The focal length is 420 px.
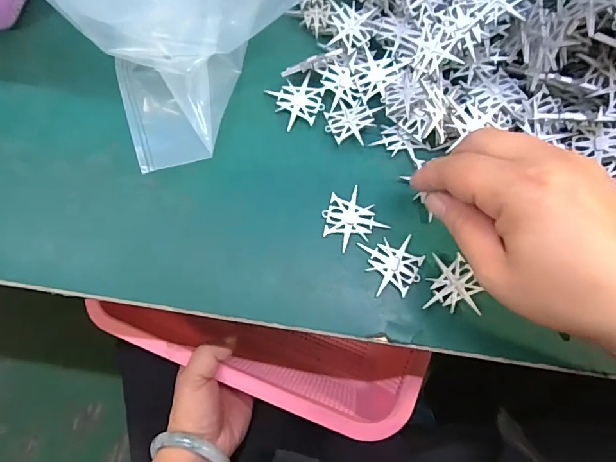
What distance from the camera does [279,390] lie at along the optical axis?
1.155ft

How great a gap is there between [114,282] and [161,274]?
28 millimetres

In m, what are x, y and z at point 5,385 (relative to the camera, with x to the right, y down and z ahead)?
(-0.647, 0.330, 0.877)

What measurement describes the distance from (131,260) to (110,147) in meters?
0.074

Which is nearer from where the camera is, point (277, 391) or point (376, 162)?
point (376, 162)

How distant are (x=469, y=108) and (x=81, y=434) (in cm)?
97.5

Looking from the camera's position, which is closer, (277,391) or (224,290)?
(224,290)

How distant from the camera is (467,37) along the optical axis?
0.860 ft

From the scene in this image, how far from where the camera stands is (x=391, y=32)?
27.5 centimetres

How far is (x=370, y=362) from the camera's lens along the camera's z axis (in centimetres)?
40.7

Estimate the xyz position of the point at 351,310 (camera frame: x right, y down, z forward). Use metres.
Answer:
(0.026, 0.048, 0.251)

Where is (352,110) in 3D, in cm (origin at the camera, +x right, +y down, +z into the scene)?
(3.0, -8.1, 27.8)

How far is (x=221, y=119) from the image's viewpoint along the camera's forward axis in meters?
0.273

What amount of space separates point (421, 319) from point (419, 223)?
0.059 meters

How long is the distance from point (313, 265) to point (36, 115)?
21.3 centimetres

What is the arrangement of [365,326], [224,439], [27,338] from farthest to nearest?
1. [27,338]
2. [224,439]
3. [365,326]

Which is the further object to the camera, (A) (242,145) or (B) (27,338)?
(B) (27,338)

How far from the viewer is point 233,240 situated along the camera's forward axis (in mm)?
257

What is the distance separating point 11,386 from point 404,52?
3.360 ft

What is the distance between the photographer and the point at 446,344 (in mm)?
249

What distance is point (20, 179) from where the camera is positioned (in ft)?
0.852

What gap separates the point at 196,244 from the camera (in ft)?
0.839

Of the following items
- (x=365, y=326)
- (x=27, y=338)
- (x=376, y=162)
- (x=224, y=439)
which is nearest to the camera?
(x=365, y=326)
